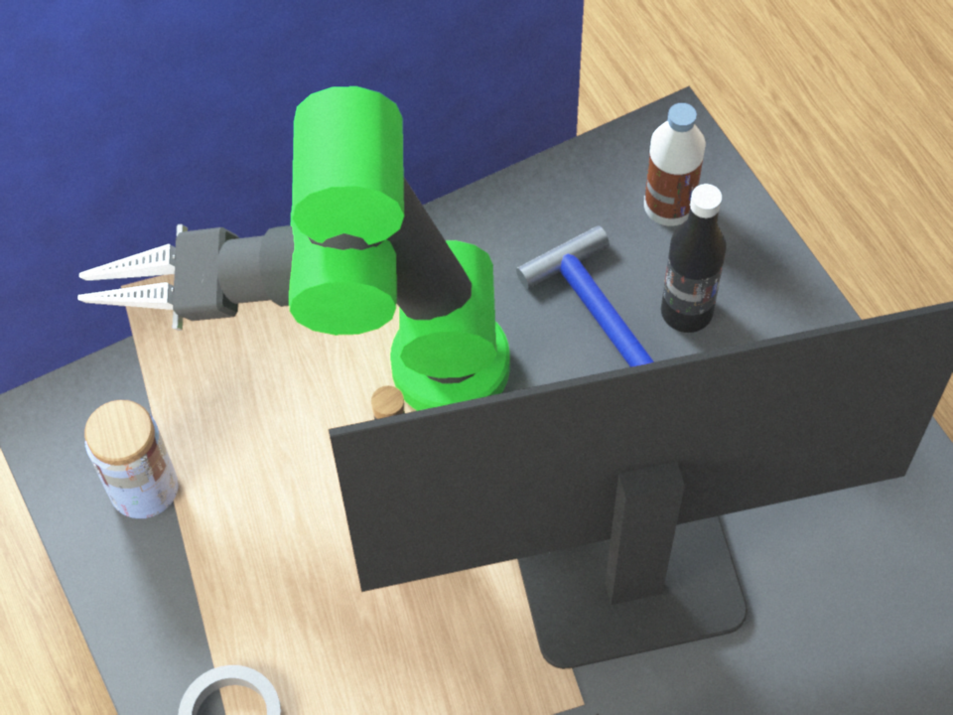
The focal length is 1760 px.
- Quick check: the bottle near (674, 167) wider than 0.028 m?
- Yep.
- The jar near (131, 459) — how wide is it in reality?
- Roughly 0.07 m.
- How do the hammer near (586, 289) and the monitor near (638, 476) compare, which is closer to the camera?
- The monitor.
